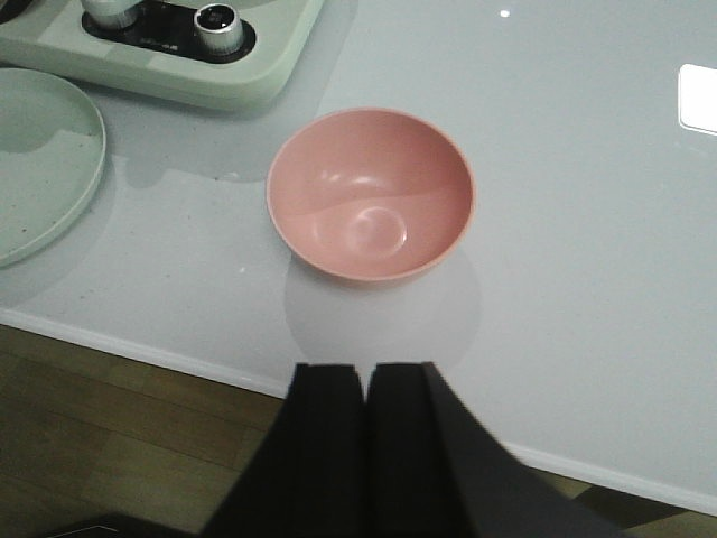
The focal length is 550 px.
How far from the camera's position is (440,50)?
1.638 ft

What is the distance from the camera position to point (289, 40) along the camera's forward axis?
0.42 m

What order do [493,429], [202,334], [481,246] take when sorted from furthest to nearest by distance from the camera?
[481,246] > [202,334] > [493,429]

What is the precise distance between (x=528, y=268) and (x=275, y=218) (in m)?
0.18

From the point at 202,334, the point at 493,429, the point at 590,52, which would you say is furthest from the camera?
the point at 590,52

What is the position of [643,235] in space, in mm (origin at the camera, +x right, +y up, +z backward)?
(212, 15, -409)

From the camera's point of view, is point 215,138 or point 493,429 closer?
point 493,429

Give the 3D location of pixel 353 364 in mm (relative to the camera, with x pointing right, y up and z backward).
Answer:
(-1, -70, -355)

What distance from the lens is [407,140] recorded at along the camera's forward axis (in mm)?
405

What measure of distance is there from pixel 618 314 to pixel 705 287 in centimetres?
6.8

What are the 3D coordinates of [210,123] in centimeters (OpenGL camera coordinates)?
(-11.9, 10.8, -45.3)

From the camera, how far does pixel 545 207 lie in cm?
41.9

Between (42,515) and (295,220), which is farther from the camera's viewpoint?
(42,515)

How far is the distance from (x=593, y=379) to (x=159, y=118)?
1.246 ft

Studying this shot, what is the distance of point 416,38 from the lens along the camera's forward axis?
0.51 metres

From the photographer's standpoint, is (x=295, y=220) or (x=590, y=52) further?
(x=590, y=52)

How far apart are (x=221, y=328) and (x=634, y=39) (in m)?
0.45

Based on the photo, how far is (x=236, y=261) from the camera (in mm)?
394

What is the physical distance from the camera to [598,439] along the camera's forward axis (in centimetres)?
33.9

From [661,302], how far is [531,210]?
108mm

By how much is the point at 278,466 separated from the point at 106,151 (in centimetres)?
41.7

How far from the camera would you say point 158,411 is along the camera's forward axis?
1109mm

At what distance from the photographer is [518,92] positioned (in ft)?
1.56
